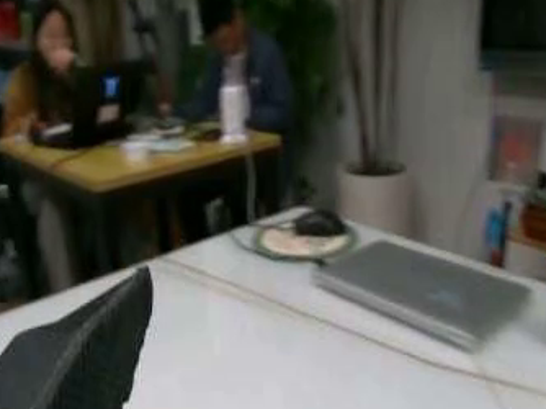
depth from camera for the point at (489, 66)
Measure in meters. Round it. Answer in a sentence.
The point at (489, 66) has a depth from the camera of 2.4 metres.
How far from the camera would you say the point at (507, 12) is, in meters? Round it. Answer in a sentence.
The distance between the camera and the point at (507, 12) comes out to 2.3 metres.
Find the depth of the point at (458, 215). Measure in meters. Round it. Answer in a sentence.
The camera is separated from the point at (458, 215) by 2.7 metres.
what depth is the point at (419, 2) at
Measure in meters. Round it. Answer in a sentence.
In this image, the depth of the point at (419, 2) is roughly 2.8 metres.
